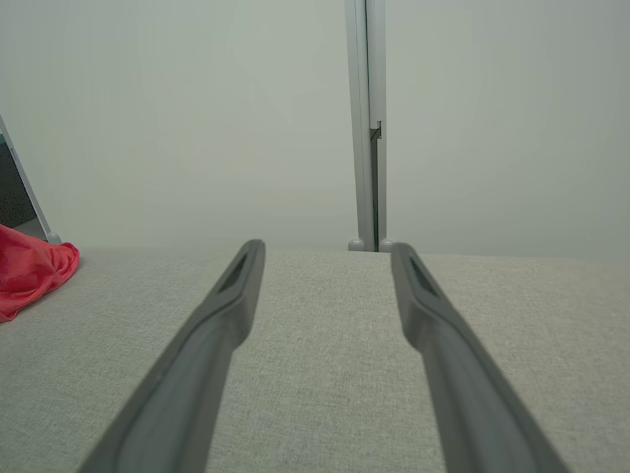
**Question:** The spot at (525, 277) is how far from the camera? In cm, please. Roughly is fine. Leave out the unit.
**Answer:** 34

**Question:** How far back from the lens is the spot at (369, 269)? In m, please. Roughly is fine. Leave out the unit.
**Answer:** 0.39

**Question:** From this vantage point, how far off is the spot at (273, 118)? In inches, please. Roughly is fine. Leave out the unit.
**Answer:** 26

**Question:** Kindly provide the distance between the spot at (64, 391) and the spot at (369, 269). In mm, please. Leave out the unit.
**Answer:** 309

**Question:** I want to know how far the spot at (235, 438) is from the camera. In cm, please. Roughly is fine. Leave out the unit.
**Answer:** 21

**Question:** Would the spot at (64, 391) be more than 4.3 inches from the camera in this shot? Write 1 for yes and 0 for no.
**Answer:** 1

